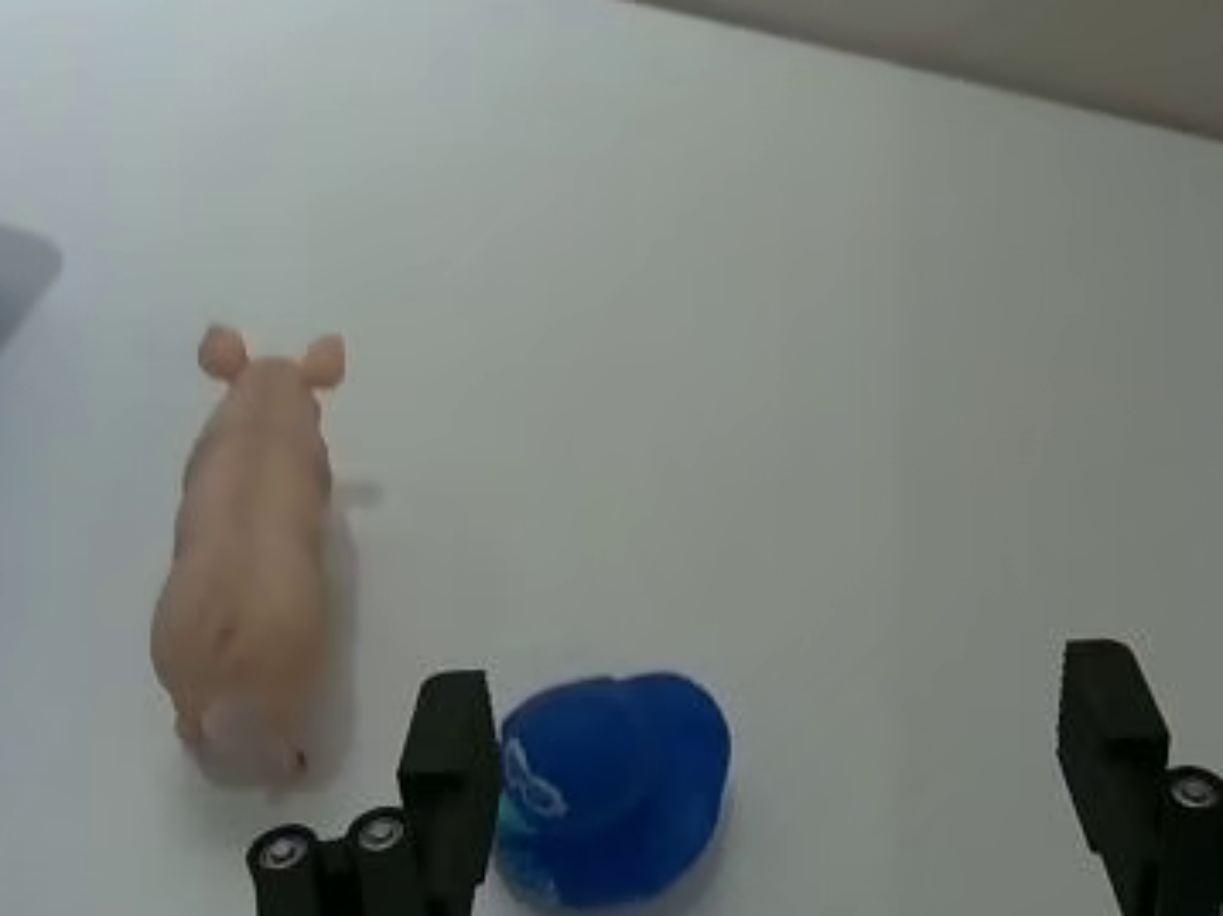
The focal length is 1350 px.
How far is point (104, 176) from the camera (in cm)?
39.7
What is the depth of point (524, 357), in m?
0.376
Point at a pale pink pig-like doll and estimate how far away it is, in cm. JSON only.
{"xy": [240, 620], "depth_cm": 24.1}
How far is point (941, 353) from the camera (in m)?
0.416
